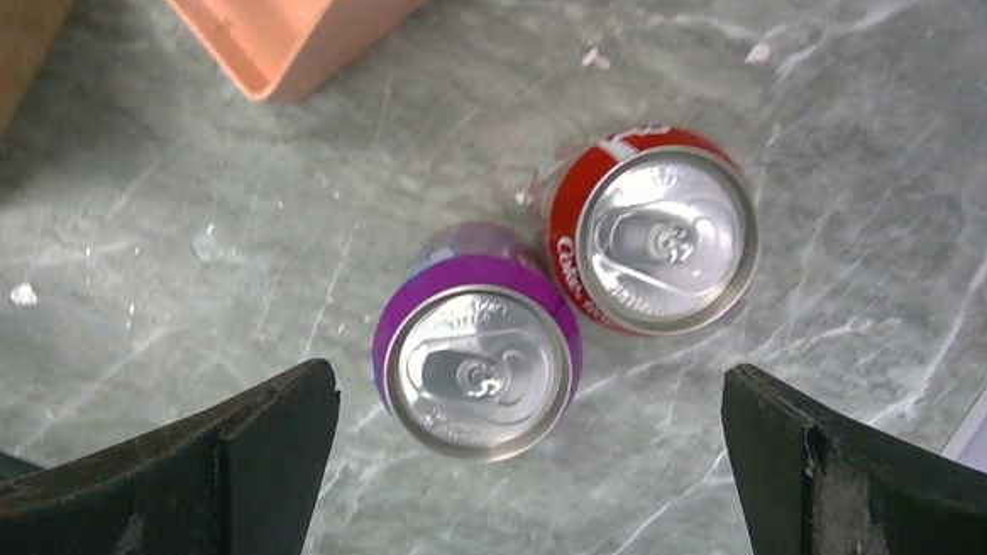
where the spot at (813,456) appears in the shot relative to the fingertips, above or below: below
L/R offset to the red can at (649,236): 30 millimetres right
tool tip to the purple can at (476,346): 44 millimetres
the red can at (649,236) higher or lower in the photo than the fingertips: higher
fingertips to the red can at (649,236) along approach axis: 50 millimetres
